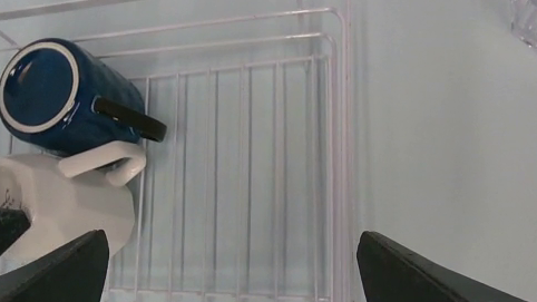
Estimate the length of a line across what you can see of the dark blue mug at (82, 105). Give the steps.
Actual size ≈ 7.6 cm
Endpoints: (52, 149), (108, 68)
Size in the image = sqrt((108 - 52)^2 + (149 - 68)^2) = 98 px
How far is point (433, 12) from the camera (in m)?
0.35
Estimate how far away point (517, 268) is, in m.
0.32
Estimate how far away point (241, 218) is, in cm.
37.2
